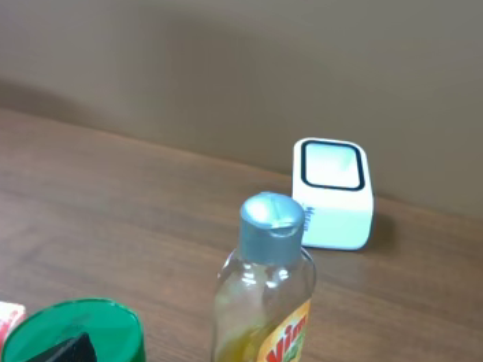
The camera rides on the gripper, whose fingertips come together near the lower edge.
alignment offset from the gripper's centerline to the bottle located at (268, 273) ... 2cm left and 5cm down
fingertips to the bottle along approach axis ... 10cm
